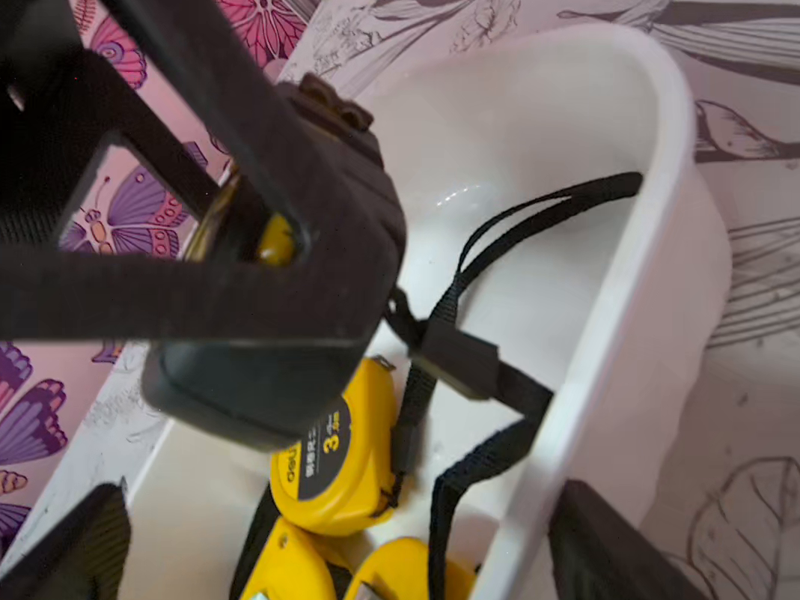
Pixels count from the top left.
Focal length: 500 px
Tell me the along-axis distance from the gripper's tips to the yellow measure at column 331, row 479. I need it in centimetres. 6.4 centimetres along the approach axis.
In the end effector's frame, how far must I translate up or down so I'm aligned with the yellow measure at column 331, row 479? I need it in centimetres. Move the gripper 7.2 centimetres down.
